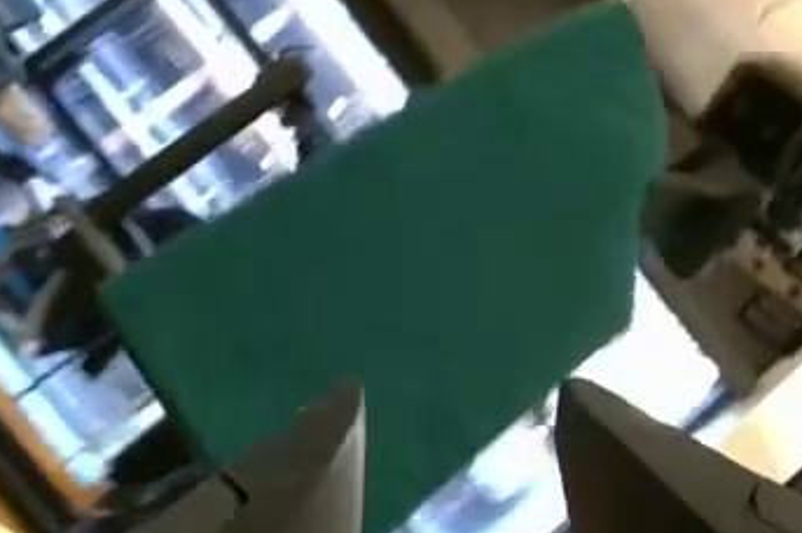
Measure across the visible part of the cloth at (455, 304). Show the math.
Real span ≈ 12.4 cm
Endpoints: (352, 138), (523, 414)
Span in the image = √((523 - 352)² + (414 - 138)²) = 325 px
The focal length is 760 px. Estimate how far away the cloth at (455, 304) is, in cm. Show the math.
Distance = focal length × real span / span in the image = 760 × 12.4 / 325 = 29.0 cm
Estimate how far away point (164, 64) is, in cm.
337.4
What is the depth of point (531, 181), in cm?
29.6
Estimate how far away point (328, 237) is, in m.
0.259
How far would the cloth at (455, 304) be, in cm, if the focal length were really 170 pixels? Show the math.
Distance = focal length × real span / span in the image = 170 × 12.4 / 325 = 6.5 cm
